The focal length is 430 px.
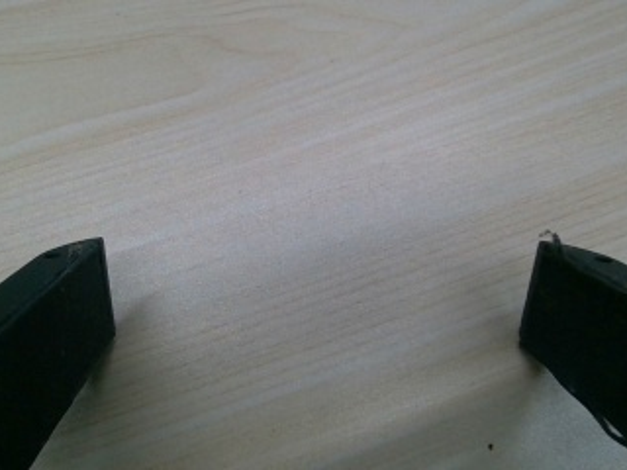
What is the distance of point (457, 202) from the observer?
11.8 centimetres

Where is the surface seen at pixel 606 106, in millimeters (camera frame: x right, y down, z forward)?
(88, -39, 135)

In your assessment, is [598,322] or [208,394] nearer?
[598,322]

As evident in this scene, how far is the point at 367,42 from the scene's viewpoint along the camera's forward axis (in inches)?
5.62

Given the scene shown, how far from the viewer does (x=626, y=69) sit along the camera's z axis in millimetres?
142

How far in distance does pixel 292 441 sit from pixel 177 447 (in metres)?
0.025

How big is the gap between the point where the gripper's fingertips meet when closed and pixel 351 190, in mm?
22

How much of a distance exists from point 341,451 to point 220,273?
4.9 cm

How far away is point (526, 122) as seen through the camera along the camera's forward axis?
13.1 centimetres

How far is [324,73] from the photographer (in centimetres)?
13.5

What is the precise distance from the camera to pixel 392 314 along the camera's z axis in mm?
104

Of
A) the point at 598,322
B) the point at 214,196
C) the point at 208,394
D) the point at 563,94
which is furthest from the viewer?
the point at 563,94

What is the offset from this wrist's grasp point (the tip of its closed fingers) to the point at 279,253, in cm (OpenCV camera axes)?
(-0.9, -0.3, -0.5)

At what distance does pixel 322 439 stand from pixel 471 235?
0.205ft

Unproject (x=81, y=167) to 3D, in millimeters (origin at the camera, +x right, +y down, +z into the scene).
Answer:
(-66, -19, 116)

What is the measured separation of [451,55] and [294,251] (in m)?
0.086

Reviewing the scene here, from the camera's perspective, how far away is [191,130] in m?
0.123

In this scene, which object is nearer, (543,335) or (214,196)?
(543,335)

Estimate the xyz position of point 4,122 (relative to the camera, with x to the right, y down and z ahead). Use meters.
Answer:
(-0.093, -0.034, 0.121)

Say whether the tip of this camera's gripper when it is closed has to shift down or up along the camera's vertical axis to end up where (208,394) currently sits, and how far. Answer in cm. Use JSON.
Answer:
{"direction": "down", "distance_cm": 2.8}

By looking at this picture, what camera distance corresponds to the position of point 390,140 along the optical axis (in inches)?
4.95

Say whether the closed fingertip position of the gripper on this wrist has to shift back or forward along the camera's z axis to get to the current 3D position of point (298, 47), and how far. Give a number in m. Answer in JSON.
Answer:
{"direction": "forward", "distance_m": 0.026}

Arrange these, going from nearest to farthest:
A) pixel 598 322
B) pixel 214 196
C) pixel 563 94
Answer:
pixel 598 322
pixel 214 196
pixel 563 94

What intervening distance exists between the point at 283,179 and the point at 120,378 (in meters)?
0.065

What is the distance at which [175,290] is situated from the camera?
0.103m

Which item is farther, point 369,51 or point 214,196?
point 369,51
